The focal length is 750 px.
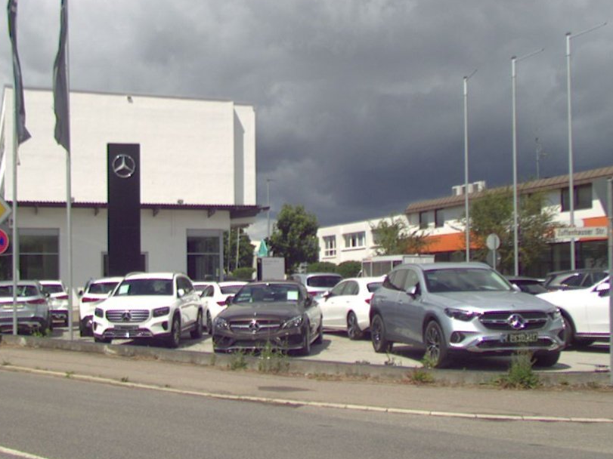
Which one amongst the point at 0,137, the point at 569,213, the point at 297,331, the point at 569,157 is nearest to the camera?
the point at 297,331

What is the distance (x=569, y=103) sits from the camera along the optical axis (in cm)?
2528

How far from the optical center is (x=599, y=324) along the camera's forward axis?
14.3 m

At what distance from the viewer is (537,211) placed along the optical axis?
43392mm

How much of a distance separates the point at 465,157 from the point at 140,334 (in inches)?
706

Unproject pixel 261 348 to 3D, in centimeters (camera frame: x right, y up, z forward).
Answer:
(-83, -207, 1345)

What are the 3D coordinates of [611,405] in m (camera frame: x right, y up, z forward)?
(3.60, -2.05, 9.49)

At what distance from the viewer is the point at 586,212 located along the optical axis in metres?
46.6

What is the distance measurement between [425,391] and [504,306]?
5.83 ft

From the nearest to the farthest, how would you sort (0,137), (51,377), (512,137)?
(51,377) → (512,137) → (0,137)

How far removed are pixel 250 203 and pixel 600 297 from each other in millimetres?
28855

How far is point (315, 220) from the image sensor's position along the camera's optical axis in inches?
1669

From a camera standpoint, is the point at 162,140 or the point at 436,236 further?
the point at 436,236

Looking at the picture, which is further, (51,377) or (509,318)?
(51,377)

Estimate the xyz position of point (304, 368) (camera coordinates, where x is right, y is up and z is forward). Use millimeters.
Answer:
(-41, -2136, 11881)

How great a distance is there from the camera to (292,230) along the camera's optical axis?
41.4 m

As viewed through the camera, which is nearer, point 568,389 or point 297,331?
point 568,389

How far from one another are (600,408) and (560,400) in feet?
2.06

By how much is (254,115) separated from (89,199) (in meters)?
10.4

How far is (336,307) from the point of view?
1867 centimetres

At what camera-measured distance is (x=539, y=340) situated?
36.6 feet

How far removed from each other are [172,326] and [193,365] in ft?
9.74

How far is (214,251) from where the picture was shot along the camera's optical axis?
4195 centimetres
